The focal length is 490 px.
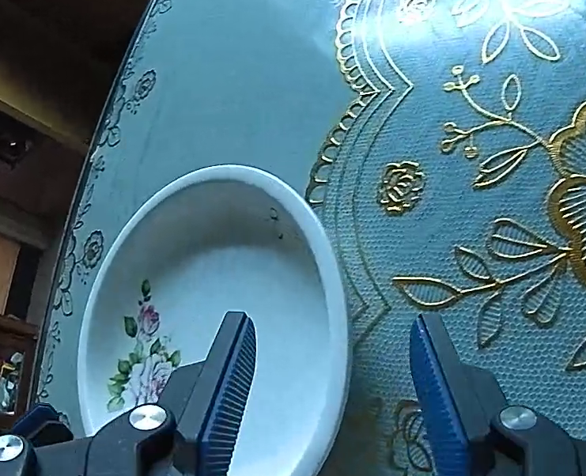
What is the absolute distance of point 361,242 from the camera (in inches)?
7.33

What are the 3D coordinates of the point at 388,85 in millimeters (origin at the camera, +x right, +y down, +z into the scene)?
(41, -66, 201)

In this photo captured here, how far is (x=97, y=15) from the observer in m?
1.96

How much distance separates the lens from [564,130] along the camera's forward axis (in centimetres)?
14.8

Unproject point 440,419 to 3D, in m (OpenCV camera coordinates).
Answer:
(0.028, 0.035, 0.086)

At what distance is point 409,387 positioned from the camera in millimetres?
157

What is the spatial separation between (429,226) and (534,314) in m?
0.05

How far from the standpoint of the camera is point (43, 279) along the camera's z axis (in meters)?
2.18

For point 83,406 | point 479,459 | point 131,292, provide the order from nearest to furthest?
point 479,459 → point 83,406 → point 131,292

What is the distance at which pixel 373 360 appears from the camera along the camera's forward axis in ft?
0.55

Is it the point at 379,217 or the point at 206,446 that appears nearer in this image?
the point at 206,446

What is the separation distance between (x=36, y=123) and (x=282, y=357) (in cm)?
201.4

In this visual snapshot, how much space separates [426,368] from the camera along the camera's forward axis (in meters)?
0.10

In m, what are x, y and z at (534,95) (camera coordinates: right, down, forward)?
(0.089, -0.052, 0.158)

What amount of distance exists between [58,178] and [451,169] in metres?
2.65

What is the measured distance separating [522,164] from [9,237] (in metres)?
2.52

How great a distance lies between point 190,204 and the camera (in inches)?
8.35

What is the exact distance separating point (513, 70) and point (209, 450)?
16.7cm

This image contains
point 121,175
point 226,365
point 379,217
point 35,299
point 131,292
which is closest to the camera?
point 226,365

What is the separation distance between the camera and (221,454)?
8.7cm

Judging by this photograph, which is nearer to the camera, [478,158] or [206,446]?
[206,446]

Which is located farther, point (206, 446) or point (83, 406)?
point (83, 406)
